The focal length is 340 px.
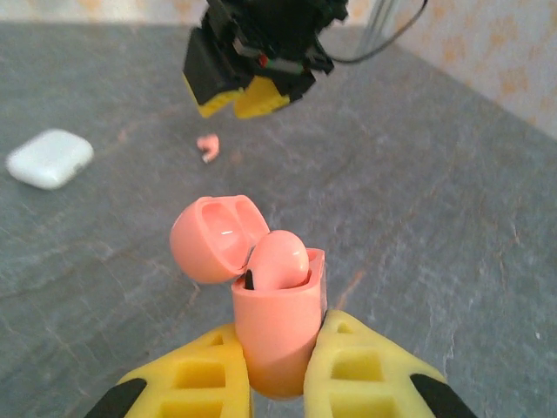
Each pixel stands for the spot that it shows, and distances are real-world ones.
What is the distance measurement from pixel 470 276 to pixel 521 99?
0.520 m

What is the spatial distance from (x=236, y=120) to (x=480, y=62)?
1.884ft

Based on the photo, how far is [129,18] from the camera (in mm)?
528

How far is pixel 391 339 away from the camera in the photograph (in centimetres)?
24.6

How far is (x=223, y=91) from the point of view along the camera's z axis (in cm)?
25.5

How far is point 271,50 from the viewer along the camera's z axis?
0.237 m

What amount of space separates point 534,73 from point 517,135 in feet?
0.530

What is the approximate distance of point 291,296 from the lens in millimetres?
73

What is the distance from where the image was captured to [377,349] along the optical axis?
0.228ft

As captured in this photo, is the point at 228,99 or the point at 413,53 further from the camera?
the point at 413,53

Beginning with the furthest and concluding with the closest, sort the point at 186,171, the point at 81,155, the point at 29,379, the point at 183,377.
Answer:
the point at 186,171 → the point at 81,155 → the point at 29,379 → the point at 183,377

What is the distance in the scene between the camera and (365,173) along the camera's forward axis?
0.383 metres

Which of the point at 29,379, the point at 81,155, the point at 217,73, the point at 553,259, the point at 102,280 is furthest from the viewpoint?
the point at 553,259

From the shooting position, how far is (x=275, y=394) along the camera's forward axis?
77 millimetres

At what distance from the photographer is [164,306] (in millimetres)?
226

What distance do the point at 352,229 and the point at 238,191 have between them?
4.35 inches

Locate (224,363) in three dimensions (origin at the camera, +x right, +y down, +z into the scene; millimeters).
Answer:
(-10, 31, 69)

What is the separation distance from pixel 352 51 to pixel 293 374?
2.258 ft

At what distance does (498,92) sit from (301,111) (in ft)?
1.562

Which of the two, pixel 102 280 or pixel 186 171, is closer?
pixel 102 280

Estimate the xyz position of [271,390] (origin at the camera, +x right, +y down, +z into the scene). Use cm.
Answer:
(-0.1, 4.1, 7.6)

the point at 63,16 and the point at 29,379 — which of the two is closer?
the point at 29,379

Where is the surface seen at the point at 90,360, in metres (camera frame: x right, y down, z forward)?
(-0.106, 0.087, 0.194)
